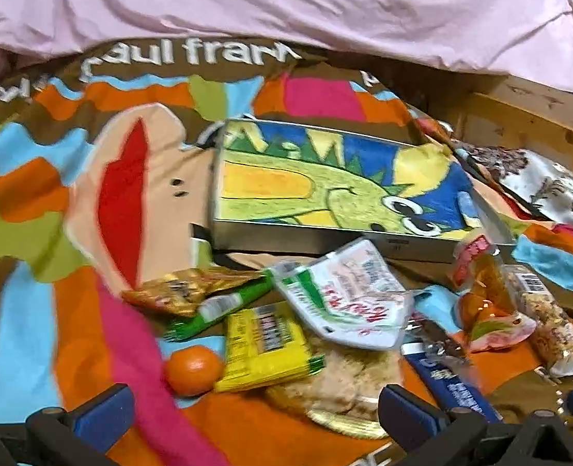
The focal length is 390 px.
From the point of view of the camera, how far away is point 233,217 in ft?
1.332

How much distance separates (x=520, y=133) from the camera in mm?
662

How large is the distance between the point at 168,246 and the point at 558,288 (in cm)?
42.7

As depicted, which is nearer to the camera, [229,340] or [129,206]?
[229,340]

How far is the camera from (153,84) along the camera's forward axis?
0.523 meters

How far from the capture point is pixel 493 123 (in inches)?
28.75

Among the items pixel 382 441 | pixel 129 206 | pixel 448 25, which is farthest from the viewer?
pixel 448 25

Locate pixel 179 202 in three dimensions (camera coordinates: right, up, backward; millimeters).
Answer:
(-112, 34, -393)

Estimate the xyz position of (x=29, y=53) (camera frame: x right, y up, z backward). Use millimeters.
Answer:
(-496, 390, -582)

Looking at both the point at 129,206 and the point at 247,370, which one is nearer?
the point at 247,370

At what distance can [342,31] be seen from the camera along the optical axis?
68.6cm

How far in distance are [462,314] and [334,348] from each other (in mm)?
145

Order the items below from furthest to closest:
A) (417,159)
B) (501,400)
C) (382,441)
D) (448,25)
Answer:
1. (448,25)
2. (417,159)
3. (501,400)
4. (382,441)

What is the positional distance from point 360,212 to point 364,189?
0.062 m

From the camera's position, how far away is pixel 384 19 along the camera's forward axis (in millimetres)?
679

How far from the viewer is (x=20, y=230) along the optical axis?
0.847 feet

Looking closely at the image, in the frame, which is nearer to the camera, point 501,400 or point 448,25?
point 501,400

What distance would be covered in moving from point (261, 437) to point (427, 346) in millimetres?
141

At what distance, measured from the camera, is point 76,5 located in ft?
2.052

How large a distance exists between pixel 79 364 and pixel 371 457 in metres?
0.174

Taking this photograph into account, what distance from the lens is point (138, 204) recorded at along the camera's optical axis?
0.380m

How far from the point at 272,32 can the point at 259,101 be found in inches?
8.55

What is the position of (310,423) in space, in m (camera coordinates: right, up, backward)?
(0.015, -0.104, -0.192)
